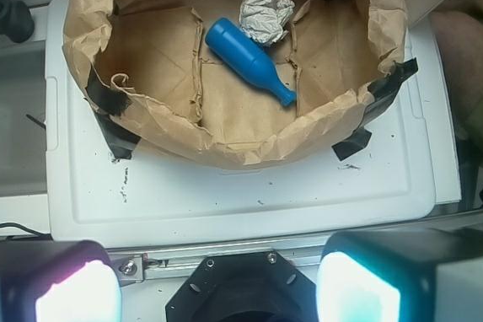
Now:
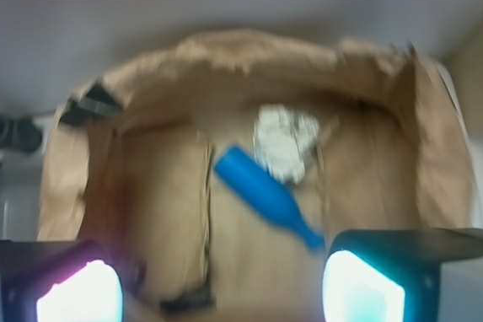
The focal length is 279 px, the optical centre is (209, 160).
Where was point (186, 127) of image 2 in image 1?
[180, 8]
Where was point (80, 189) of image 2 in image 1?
[107, 12]
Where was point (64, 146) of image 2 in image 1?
out of view
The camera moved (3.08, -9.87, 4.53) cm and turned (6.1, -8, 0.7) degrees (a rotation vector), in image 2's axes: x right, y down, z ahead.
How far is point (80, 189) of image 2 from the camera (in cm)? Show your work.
Match in image 1: (107, 12)
Lens distortion: too large to triangulate
Depth by eye ≈ 16.1 cm
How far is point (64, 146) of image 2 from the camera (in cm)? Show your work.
Match in image 1: out of view, so can't triangulate
Depth by eye ≈ 16.5 cm
